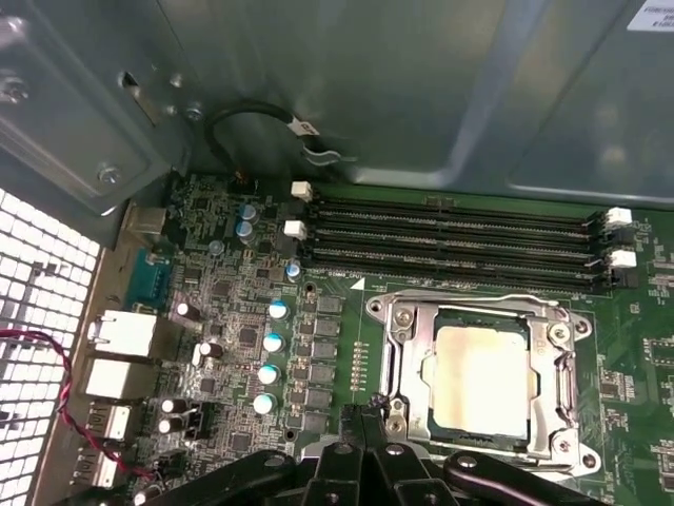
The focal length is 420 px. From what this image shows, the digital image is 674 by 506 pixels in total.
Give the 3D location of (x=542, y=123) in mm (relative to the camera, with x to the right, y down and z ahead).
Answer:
(80, -52, 161)

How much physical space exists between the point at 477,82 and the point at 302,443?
0.531ft

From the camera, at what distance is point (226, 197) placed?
0.222m

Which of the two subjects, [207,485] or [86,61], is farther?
[86,61]

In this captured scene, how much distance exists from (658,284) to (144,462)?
0.827ft

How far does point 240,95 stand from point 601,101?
0.134 meters

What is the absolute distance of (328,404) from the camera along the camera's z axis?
18.3 cm

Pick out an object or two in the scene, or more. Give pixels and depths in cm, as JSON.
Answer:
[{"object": "cpu", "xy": [479, 380], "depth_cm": 18.0}]

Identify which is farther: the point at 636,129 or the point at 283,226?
the point at 283,226

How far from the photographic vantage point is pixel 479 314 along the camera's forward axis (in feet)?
0.635

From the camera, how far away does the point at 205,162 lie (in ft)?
0.698

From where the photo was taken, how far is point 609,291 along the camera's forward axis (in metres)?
0.197

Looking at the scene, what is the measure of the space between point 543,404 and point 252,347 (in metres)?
0.131

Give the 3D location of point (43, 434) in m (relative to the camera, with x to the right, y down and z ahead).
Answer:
(-0.108, 0.065, 0.153)

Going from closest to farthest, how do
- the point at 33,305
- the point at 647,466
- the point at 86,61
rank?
the point at 86,61
the point at 33,305
the point at 647,466

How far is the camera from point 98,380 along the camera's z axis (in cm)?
16.8

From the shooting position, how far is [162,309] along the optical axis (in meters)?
0.203

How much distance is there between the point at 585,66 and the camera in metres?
0.132
